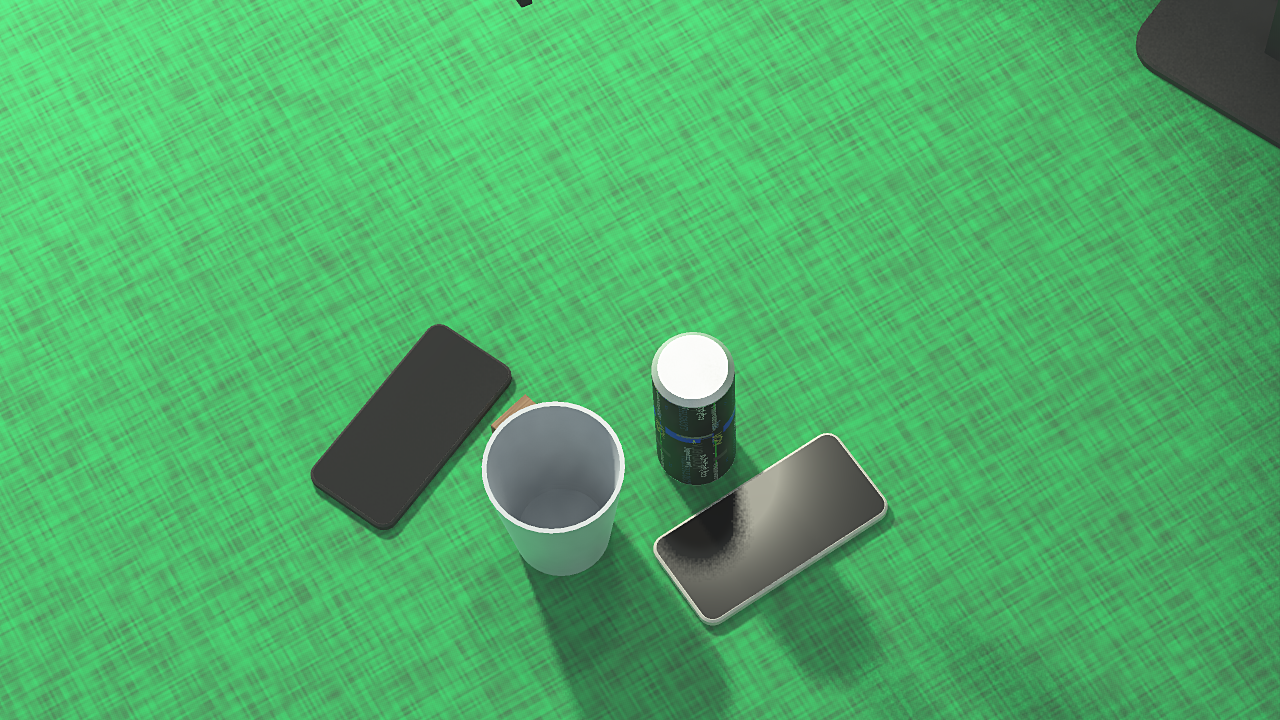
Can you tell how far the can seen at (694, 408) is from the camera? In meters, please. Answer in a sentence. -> The can seen at (694, 408) sits about 2.14 m away.
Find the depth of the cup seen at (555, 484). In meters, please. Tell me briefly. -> Roughly 2.25 m from the viewpoint.
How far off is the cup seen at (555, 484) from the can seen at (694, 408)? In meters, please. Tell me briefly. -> 0.15 m or so.
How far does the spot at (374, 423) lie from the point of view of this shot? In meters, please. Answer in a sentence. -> It's about 2.28 m away.
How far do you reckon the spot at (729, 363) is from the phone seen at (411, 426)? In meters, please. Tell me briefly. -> Around 0.25 m, point to point.
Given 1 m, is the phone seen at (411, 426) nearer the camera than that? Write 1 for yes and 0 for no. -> 0
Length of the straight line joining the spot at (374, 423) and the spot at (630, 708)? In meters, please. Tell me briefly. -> Estimated: 0.26 m.
